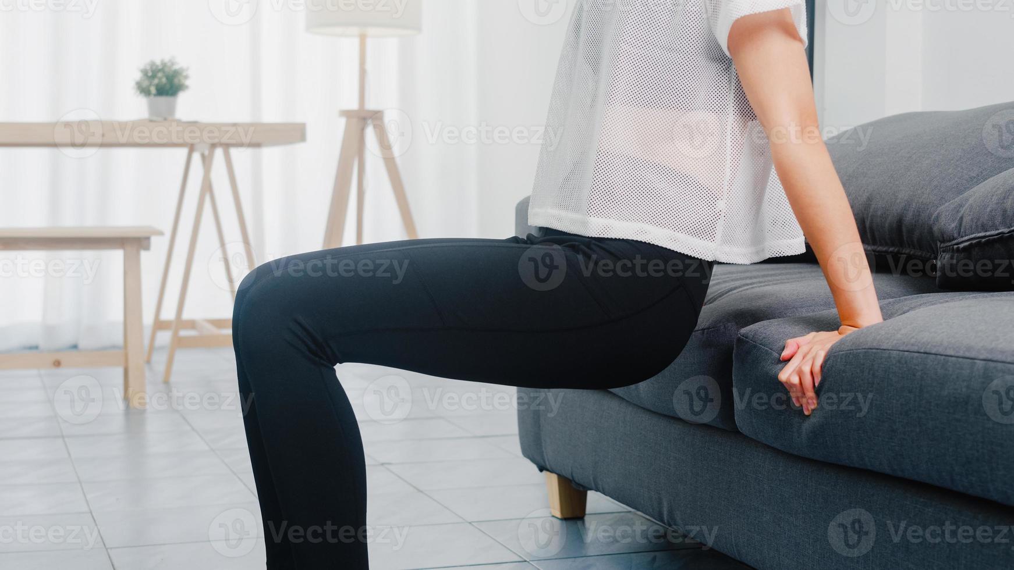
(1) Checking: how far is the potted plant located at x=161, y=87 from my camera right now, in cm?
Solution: Close to 445.4 centimetres.
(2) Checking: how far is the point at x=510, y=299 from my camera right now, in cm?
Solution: Close to 192.5 centimetres.
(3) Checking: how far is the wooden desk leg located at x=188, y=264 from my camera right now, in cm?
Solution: Close to 444.3 centimetres.
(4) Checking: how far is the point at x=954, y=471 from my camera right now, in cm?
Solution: Close to 170.4 centimetres.
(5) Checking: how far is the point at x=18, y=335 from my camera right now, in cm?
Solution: Close to 505.8 centimetres.
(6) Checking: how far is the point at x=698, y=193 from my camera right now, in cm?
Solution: Close to 200.9 centimetres.
